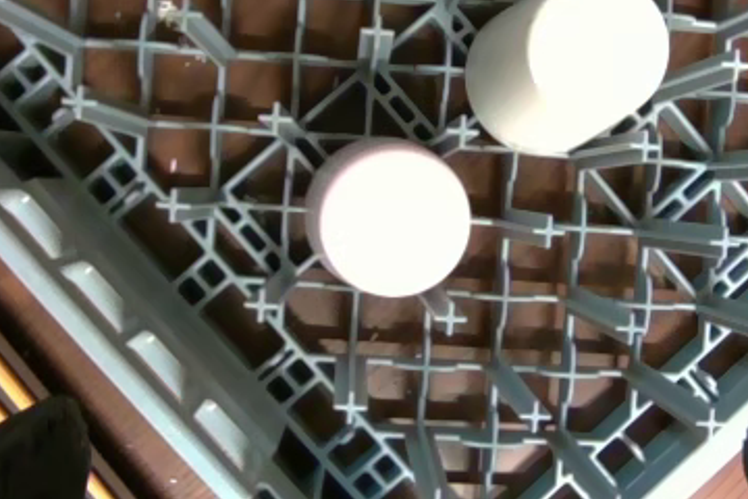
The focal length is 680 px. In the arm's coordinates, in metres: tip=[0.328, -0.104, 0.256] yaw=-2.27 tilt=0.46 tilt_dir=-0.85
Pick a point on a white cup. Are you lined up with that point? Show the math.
White cup: pixel (568, 55)
Spot straight below the gripper: (373, 286)
Offset right in the image ≈ 0.072 m
Offset up in the image ≈ 0.097 m
Image right, in the arm's axes = (cos(yaw), sin(yaw)) = (cos(-2.27), sin(-2.27)) = (-0.644, -0.765)
Image up, in the arm's axes = (-sin(yaw), cos(yaw)) = (0.765, -0.644)
Move = offset right × image right + offset up × image up = 0.072 × (-0.644, -0.765) + 0.097 × (0.765, -0.644) = (0.028, -0.118) m
Target = tip + move = (0.328, -0.104) + (0.028, -0.118) = (0.356, -0.222) m
Distance to move = √(0.028² + (-0.118)²) = 0.121 m
Lined up (within 0.02 m)? 0.121 ≥ 0.02, so no
